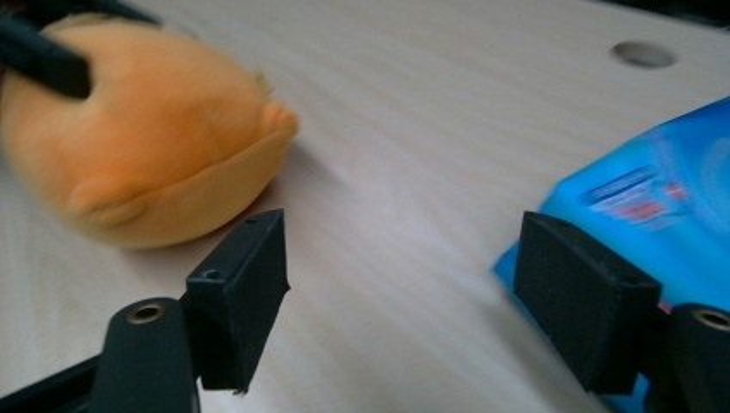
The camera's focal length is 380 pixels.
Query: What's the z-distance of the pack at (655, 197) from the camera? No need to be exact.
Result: Roughly 5 in
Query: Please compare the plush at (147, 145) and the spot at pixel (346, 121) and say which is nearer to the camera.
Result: The plush at (147, 145)
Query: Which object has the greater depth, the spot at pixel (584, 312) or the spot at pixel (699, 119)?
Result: The spot at pixel (699, 119)
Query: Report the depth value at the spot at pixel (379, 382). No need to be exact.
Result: Roughly 6 in
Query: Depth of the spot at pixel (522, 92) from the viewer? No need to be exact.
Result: Roughly 12 in
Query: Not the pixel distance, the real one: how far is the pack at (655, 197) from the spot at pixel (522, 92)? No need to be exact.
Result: Roughly 7 in
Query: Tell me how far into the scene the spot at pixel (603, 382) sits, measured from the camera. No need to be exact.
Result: Roughly 3 in
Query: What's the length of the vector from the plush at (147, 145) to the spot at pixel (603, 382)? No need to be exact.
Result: Roughly 7 in
